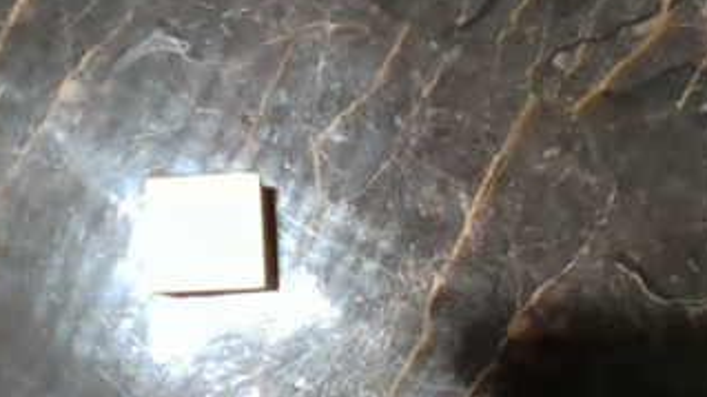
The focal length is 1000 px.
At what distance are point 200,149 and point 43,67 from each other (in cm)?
5.3

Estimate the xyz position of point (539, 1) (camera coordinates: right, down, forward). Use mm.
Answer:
(52, -55, 299)

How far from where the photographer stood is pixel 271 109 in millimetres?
293

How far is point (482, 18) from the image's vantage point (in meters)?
0.30

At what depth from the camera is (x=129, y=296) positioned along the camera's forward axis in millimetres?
286

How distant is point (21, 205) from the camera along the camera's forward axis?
0.943 feet

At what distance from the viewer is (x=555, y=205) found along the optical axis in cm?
29.2

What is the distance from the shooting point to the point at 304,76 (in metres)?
0.29

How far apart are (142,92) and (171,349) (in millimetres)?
76

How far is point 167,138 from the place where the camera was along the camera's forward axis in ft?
0.95

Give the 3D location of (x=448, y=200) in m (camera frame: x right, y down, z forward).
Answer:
(0.027, 0.001, 0.291)

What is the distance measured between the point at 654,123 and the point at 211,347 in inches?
5.50

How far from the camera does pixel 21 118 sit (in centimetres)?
29.0

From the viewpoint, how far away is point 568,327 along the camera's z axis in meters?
0.29

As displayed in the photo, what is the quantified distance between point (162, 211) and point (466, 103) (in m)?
0.09

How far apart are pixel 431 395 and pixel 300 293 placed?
47 millimetres

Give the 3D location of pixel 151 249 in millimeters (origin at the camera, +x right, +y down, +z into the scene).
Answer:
(-53, 13, 258)

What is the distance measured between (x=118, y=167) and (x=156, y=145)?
0.042 feet
